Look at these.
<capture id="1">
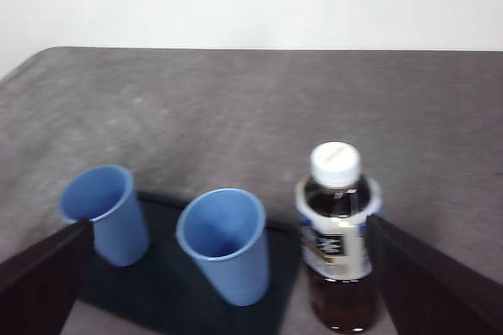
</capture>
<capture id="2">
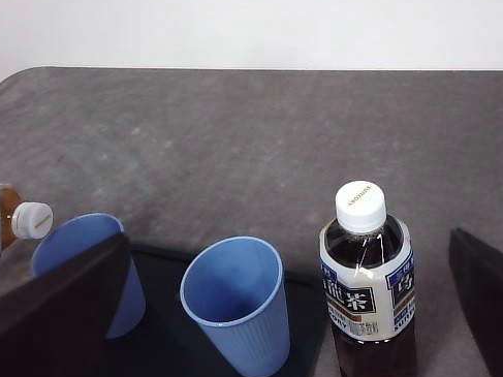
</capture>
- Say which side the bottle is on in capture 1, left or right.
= right
